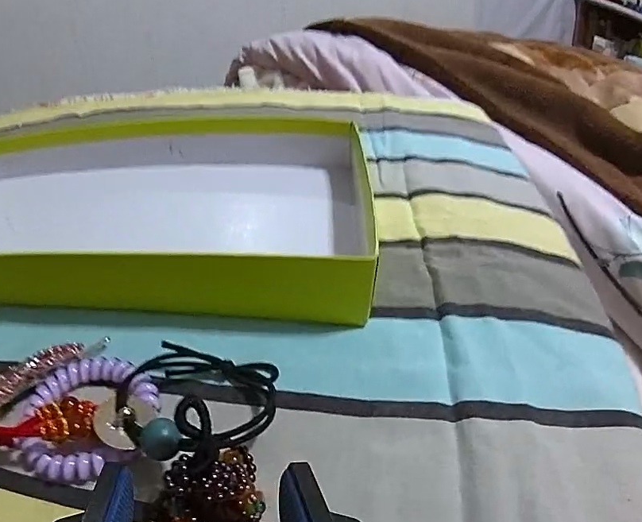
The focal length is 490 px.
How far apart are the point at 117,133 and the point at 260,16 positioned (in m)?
1.21

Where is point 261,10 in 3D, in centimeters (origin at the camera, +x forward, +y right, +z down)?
(132.4, -13.0, -75.4)

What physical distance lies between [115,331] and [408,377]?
122 millimetres

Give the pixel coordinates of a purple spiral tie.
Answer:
[68,468]

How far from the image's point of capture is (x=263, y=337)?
0.638 ft

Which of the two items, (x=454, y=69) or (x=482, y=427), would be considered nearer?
(x=482, y=427)

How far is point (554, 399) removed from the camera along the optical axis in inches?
6.93

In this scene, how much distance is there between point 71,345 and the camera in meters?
0.17

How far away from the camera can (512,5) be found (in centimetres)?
172.9

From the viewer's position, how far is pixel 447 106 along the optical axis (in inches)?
17.37

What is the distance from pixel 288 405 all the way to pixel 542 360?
11.1 centimetres

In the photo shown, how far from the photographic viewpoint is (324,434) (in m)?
0.16

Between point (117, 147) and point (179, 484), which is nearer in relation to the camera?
point (179, 484)

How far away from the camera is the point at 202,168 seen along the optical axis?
314 mm

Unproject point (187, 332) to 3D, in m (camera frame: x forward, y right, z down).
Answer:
(0.194, -0.055, 0.029)

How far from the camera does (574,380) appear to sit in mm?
185

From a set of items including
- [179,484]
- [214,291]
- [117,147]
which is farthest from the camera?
[117,147]

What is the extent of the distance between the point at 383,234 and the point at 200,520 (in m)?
0.18

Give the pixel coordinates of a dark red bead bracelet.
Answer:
(210, 521)
